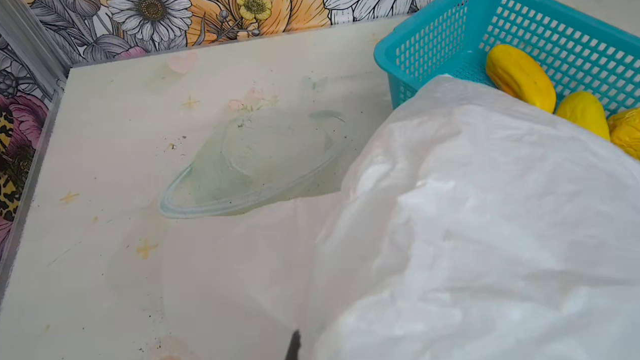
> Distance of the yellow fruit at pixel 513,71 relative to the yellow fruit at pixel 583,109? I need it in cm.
9.5
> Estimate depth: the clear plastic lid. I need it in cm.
47.0
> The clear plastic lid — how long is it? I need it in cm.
24.7
